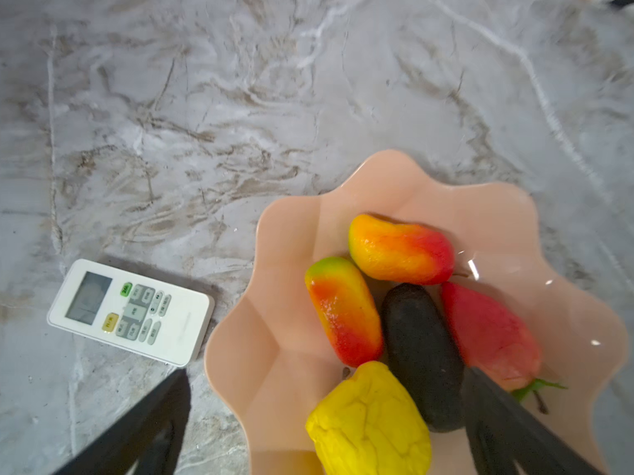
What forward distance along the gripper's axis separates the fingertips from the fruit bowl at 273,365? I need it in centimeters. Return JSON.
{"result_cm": 7}
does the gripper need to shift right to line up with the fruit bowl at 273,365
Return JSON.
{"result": false}
